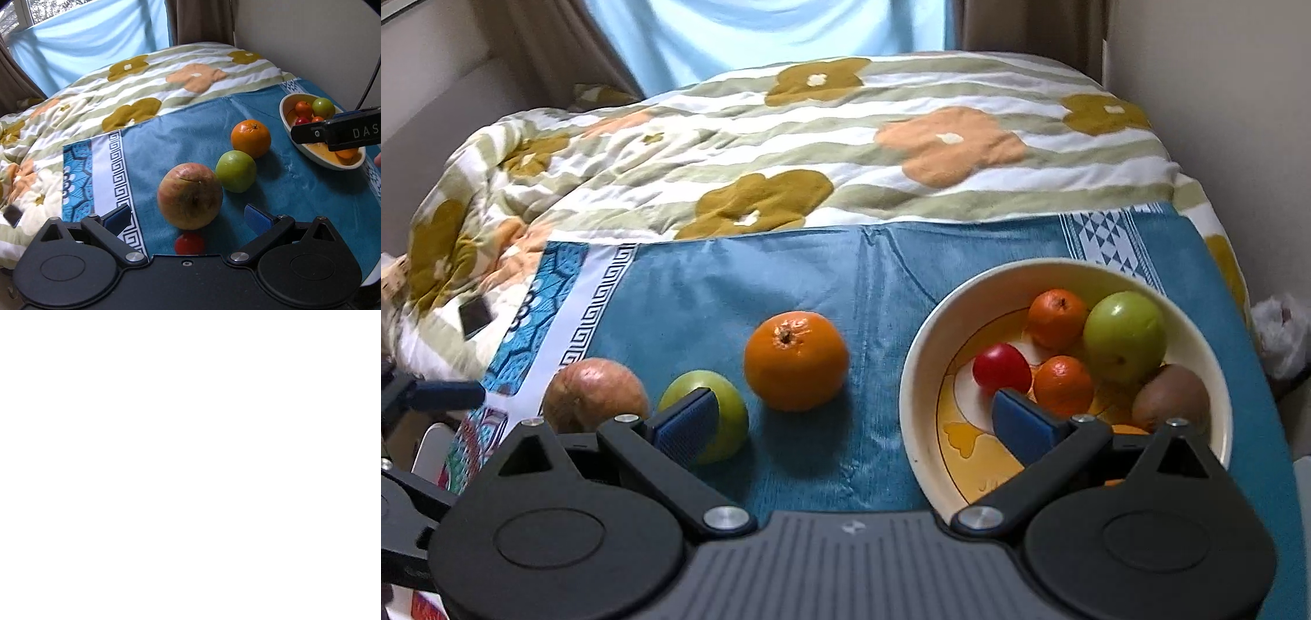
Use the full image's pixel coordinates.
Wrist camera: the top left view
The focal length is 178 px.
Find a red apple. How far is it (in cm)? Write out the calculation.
Pixel: (190, 195)
Opposite edges: (166, 220), (213, 172)
Size in pixels = √((213 - 166)² + (220 - 172)²) = 67 px
Real size ≈ 6.9 cm
Distance = focal length · real size / size in pixels = 178 · 6.9 / 67 = 18.3 cm
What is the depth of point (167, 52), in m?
0.983
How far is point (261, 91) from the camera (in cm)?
37.2
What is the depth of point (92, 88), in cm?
86.3
